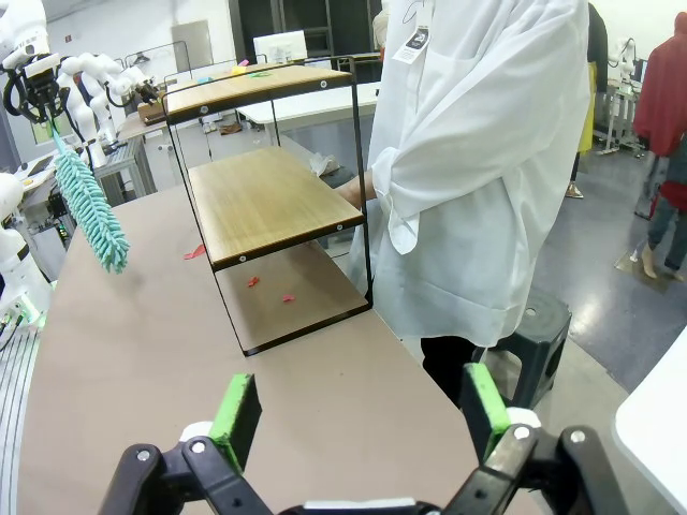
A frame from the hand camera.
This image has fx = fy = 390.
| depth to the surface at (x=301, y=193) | 566 mm |
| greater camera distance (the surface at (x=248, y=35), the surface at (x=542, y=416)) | the surface at (x=248, y=35) |
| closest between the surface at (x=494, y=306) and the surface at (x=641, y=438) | the surface at (x=641, y=438) |
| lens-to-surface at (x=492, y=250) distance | 536 mm |
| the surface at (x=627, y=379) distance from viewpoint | 1249 mm |
